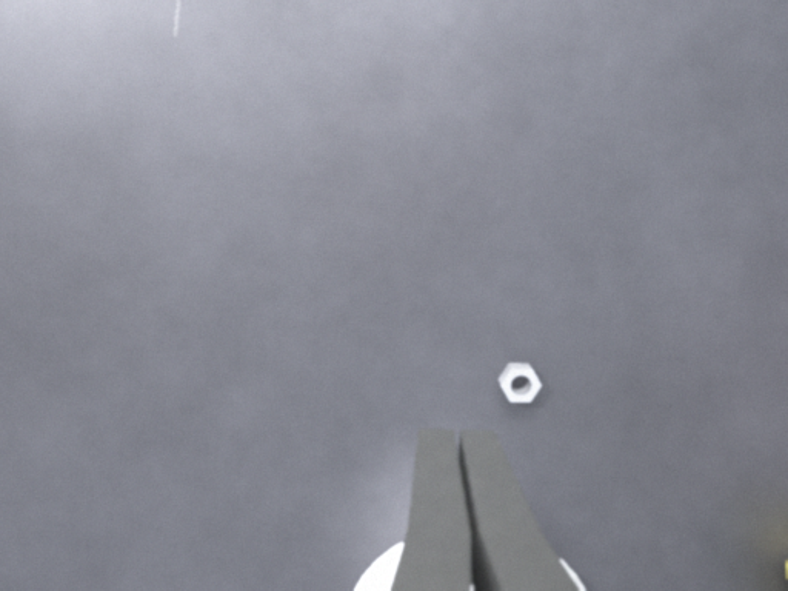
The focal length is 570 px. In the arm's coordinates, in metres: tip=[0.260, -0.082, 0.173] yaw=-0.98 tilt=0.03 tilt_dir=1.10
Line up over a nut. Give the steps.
Nut: pixel (525, 391)
Spot straight below the gripper: (435, 315)
Offset right in the picture ≈ 0.036 m
Offset up in the picture ≈ -0.028 m
Picture right, in the arm's axes = (cos(yaw), sin(yaw)) = (cos(-0.98), sin(-0.98)) = (0.557, -0.830)
Picture up, in the arm's axes = (-sin(yaw), cos(yaw)) = (0.830, 0.557)
Move = offset right × picture right + offset up × picture up = 0.036 × (0.557, -0.830) + (-0.028) × (0.830, 0.557) = (-0.003, -0.045) m
Goal = tip + move = (0.260, -0.082) + (-0.003, -0.045) = (0.257, -0.127) m
Length of the move = √((-0.003)² + (-0.045)²) = 0.045 m
Already lined up (within 0.02 m)? 0.045 ≥ 0.02, so no
